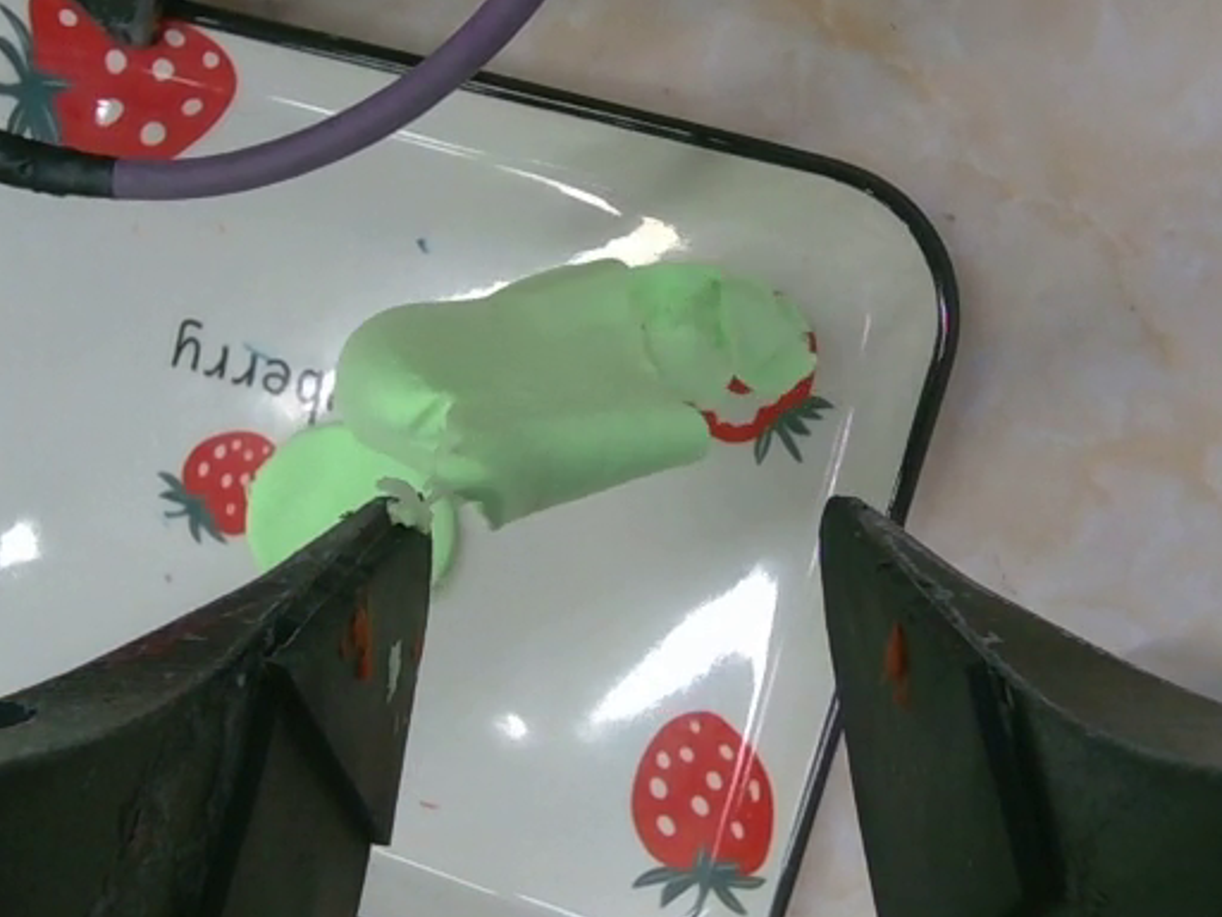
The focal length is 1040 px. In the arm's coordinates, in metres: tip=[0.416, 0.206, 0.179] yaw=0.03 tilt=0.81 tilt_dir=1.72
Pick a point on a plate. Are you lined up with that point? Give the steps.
Plate: pixel (58, 345)
Spot straight below the gripper: (692, 413)
Error right in the picture: about -0.207 m
Error up in the picture: about 0.019 m
Picture right, in the arm's axes = (cos(yaw), sin(yaw)) = (cos(0.03), sin(0.03)) = (1.000, 0.030)
Picture up, in the arm's axes = (-sin(yaw), cos(yaw)) = (-0.030, 1.000)
Move = error right * picture right + error up * picture up = -0.207 * (1.000, 0.030) + 0.019 * (-0.030, 1.000) = (-0.208, 0.013) m
Target = tip + move = (0.416, 0.206) + (-0.208, 0.013) = (0.208, 0.219) m
Length of the move = sqrt((-0.208)^2 + 0.013^2) = 0.208 m
Lined up (within 0.02 m)? 0.208 >= 0.02, so no
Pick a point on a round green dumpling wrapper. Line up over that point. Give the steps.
Round green dumpling wrapper: pixel (318, 478)
Spot straight below the gripper: (692, 413)
Error right in the picture: about -0.115 m
Error up in the picture: about -0.022 m
Picture right, in the arm's axes = (cos(yaw), sin(yaw)) = (cos(0.03), sin(0.03)) = (1.000, 0.030)
Picture up, in the arm's axes = (-sin(yaw), cos(yaw)) = (-0.030, 1.000)
Move = error right * picture right + error up * picture up = -0.115 * (1.000, 0.030) + (-0.022) * (-0.030, 1.000) = (-0.114, -0.025) m
Target = tip + move = (0.416, 0.206) + (-0.114, -0.025) = (0.302, 0.181) m
Length of the move = sqrt((-0.114)^2 + (-0.025)^2) = 0.117 m
Lined up already (within 0.02 m)? 0.117 >= 0.02, so no
